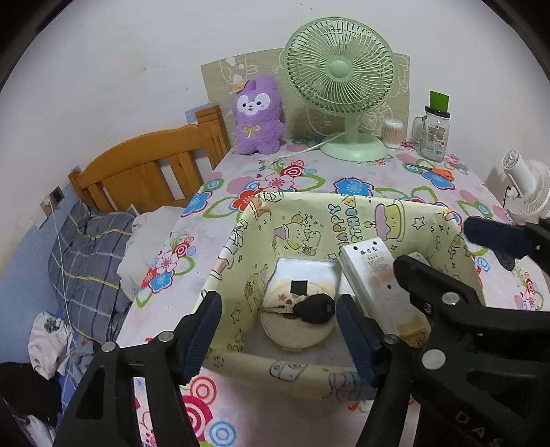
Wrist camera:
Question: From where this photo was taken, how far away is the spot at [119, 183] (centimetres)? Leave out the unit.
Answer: 72.5

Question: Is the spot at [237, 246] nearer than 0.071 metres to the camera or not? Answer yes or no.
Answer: no

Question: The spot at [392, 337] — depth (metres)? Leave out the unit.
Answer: 0.070

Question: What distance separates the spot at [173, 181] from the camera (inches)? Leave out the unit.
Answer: 28.9

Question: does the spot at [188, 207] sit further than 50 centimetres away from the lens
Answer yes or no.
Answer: no

